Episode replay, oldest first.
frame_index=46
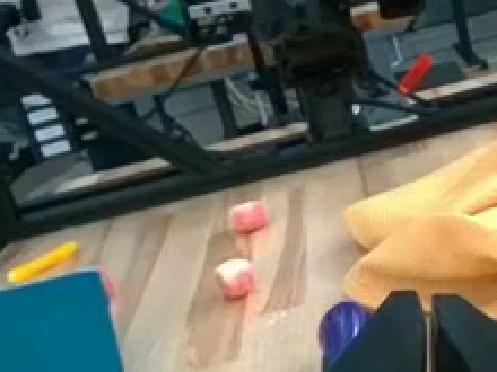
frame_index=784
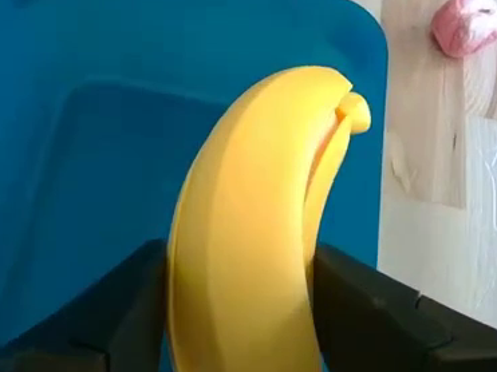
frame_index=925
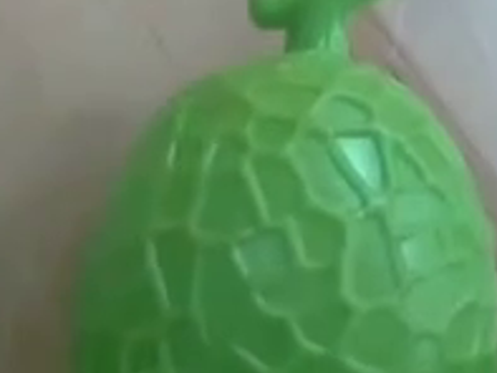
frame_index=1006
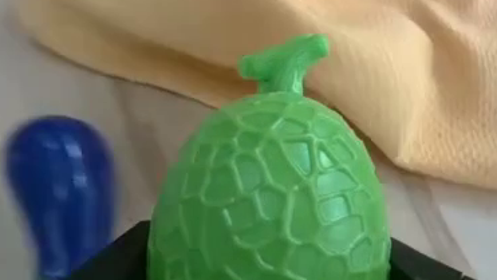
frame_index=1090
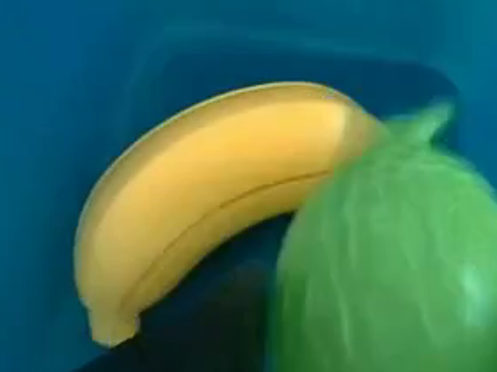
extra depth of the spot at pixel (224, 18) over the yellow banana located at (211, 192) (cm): 3.3
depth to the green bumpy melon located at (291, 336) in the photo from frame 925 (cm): 8.1
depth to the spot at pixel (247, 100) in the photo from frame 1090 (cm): 14.6
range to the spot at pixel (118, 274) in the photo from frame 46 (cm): 64.7
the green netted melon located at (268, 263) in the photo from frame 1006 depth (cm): 7.3
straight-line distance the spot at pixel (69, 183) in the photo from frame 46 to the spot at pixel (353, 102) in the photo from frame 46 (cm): 35.5
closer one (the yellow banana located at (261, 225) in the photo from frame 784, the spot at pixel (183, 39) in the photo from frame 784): yellow banana located at (261, 225) in the photo from frame 784
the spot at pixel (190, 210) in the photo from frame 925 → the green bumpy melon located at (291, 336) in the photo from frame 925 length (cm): 1.6
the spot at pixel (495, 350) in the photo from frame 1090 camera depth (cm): 8.8
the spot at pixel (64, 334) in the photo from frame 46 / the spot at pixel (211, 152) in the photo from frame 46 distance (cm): 36.7
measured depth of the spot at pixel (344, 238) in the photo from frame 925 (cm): 8.4
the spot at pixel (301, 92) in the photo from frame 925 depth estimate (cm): 9.2
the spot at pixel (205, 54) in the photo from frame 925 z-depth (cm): 12.8
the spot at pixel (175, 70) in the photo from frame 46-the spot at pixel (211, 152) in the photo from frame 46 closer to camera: spot at pixel (211, 152) in the photo from frame 46
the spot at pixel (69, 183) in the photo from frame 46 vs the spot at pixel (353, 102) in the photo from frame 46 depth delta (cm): 14.8
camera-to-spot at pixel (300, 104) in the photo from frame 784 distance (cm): 10.4
